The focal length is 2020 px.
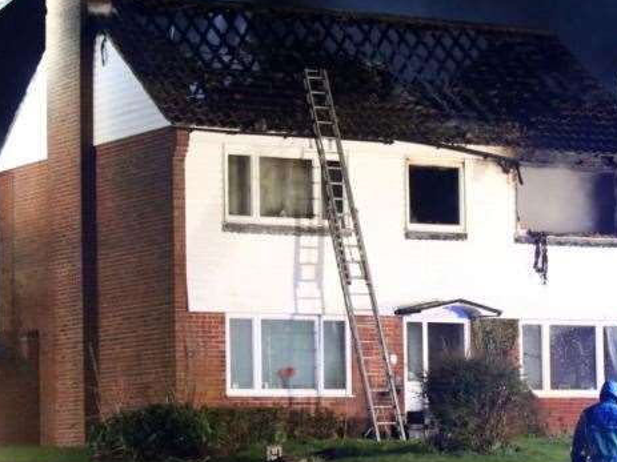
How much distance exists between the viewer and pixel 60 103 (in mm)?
40030

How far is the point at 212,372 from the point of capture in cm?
3621

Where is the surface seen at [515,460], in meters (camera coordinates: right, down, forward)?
(3.06, 3.39, 29.87)

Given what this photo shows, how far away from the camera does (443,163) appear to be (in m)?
39.1

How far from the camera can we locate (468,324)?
38983 mm

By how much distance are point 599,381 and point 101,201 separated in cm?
1050

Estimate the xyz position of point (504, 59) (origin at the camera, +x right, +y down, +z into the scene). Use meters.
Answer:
(4.13, -3.63, 42.45)

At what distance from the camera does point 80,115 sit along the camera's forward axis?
3916 centimetres

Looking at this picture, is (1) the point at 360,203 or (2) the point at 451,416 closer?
(2) the point at 451,416

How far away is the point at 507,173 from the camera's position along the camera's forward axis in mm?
39742

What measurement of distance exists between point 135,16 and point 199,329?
6724 millimetres

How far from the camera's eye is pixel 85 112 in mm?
39249

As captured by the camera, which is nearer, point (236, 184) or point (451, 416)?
point (451, 416)

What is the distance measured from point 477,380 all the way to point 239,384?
22.1 feet

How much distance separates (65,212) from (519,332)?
9.21 meters

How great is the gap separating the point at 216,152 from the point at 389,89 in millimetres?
4579

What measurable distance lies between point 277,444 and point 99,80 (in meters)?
8.66

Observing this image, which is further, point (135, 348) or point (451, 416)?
point (135, 348)

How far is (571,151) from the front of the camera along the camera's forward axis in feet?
131

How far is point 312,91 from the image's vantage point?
38.3 meters

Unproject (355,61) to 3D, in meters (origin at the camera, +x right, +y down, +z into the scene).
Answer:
(0.93, -3.37, 40.04)
